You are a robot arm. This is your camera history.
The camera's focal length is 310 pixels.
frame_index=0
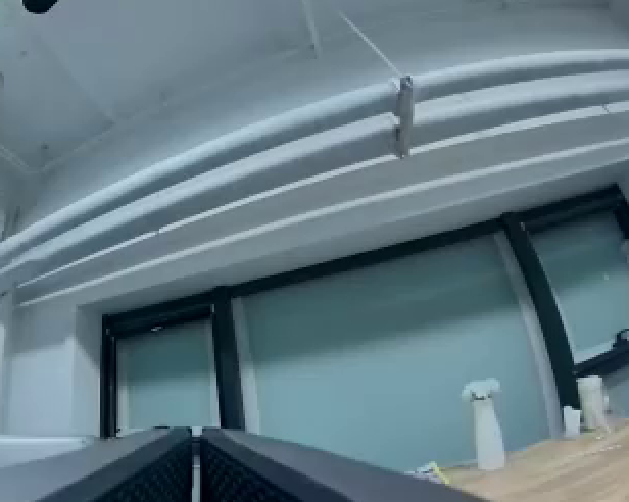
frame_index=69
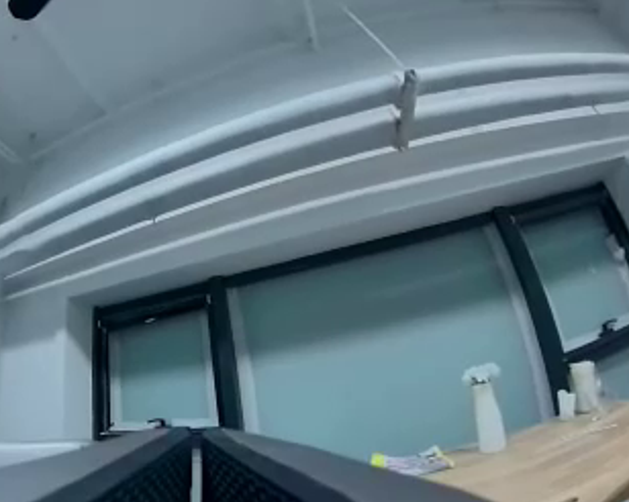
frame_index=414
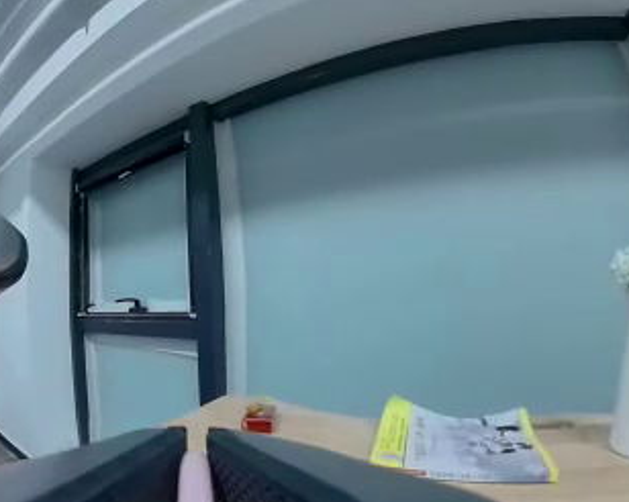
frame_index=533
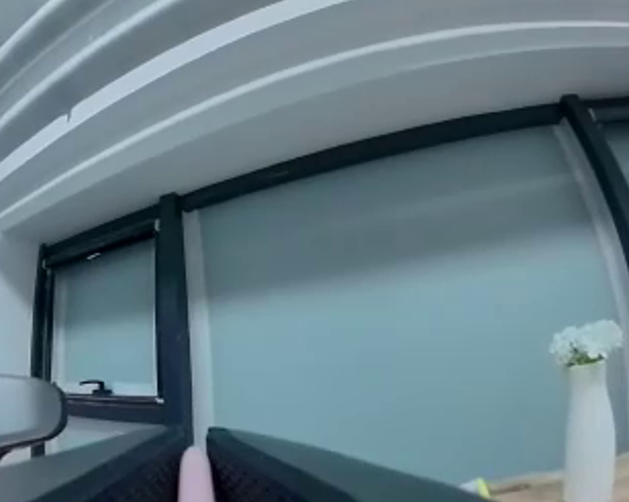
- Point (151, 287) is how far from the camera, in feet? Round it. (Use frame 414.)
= 4
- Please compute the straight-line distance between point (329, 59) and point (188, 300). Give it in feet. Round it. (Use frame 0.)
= 6
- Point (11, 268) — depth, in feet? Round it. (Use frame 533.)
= 3
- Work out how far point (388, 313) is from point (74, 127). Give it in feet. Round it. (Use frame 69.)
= 8
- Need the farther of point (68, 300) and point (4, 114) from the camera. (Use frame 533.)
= point (68, 300)
